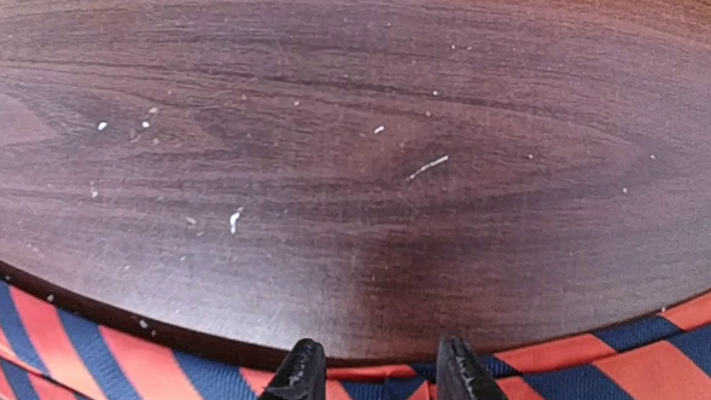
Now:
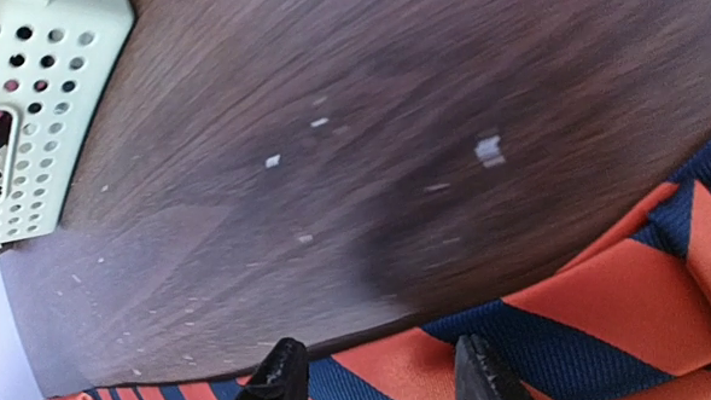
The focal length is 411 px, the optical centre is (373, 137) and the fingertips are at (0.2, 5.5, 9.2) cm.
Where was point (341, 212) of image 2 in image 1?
[125, 193]
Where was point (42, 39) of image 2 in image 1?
out of view
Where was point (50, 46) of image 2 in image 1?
out of view
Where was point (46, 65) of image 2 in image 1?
out of view
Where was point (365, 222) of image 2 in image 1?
[136, 211]
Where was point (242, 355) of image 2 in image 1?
[8, 244]
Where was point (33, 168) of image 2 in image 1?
out of view
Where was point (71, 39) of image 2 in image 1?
out of view
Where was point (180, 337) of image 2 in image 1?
out of view
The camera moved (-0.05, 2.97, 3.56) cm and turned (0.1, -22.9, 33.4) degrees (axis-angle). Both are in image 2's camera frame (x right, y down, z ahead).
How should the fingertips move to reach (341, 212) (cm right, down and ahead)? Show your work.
Match in image 1: (125, 193)
Lens distortion: too large to triangulate
Depth by eye ~ 11.3 cm
Right of the camera = (x - centre x) * depth / focal length = (341 - 373) * 11.3 / 411 = -0.9 cm
Down from the camera = (y - centre y) * depth / focal length = (212 - 137) * 11.3 / 411 = 2.1 cm
From the fingertips = (right, down, depth) - fingertips = (-0.9, 2.1, 11.3) - (0.2, 5.5, 9.2) = (-1.1, -3.4, 2.1) cm
Between the fingers? no
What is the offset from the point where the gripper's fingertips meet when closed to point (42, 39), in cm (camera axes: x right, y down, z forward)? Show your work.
Match in image 1: out of view, so can't triangulate
Depth by eye ~ 13.1 cm
Right of the camera ~ -14.0 cm
Down from the camera ~ -4.1 cm
From the fingertips = (right, down, depth) - fingertips = (-14.0, -4.1, 13.1) - (0.2, 5.5, 9.2) = (-14.2, -9.6, 3.9) cm
Between the fingers? no
